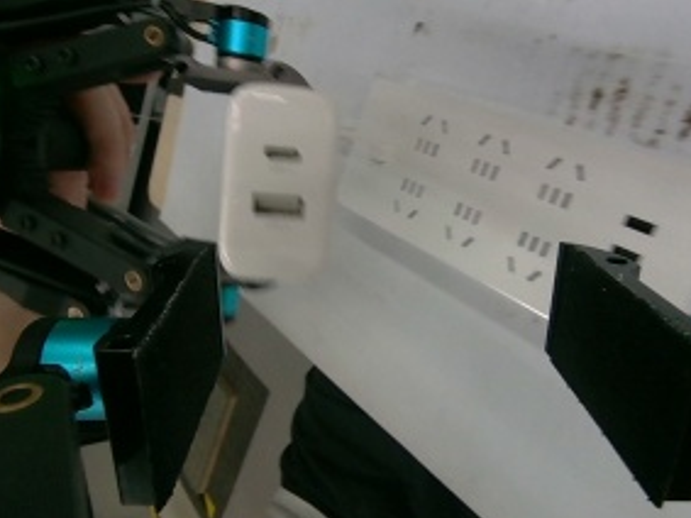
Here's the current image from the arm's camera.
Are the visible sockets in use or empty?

They are empty.

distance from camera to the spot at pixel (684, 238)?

220mm from the camera.

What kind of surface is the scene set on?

It is set on a pale, whitish tabletop with some dark marks on it.

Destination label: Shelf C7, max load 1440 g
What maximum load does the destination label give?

1440 g

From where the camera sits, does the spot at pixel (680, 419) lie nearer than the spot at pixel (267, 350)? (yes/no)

yes

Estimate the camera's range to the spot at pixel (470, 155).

293mm.

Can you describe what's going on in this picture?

A black mechanical gripper with teal blue parts is holding a small white charger with two ports. Behind it, a long white power strip with rows of sockets lies on a pale surface. Part of a person's hand shows on the left, and dark fabric is visible near the bottom.

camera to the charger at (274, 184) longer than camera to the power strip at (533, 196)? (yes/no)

no

